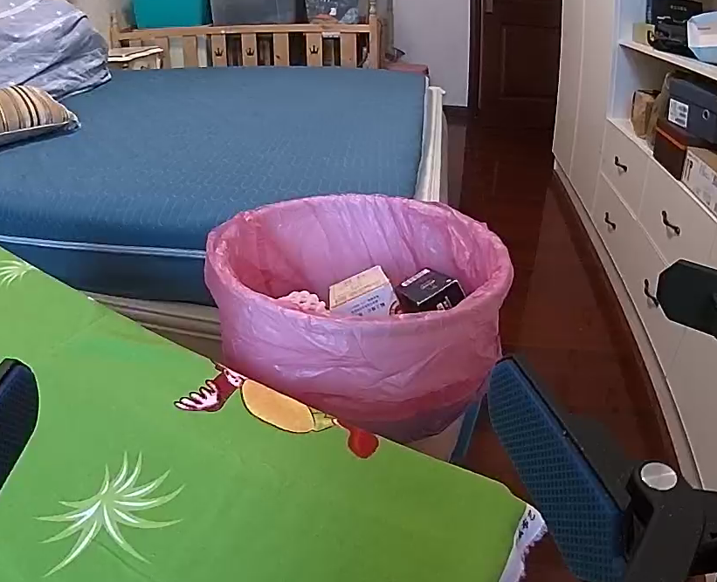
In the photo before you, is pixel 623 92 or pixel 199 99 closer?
pixel 199 99

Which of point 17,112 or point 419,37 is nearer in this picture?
point 17,112

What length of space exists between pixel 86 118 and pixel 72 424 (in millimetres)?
1436

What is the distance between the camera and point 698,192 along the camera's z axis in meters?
1.12

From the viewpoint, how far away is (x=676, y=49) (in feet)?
4.35

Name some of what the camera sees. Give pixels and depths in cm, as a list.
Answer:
- tan box [360,293]: 42.0 cm
- green cloth [105,510]: 22.9 cm
- black box [428,291]: 46.2 cm

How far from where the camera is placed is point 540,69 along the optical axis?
3.47 meters

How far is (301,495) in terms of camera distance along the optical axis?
0.835 ft

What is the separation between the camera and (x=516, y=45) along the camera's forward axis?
3.42 meters

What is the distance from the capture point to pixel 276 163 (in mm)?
1060

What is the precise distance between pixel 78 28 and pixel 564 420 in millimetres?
2329

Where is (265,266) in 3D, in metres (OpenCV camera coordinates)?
(-0.086, -0.022, 0.493)

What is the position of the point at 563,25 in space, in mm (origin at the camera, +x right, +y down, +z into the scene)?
(1149, -1342, 2472)

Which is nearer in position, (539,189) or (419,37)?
(539,189)

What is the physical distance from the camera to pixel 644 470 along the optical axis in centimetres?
7.6

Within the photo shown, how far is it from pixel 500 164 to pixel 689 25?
1.79 m

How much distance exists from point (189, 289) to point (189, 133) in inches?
21.83

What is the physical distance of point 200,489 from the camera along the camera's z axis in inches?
9.86
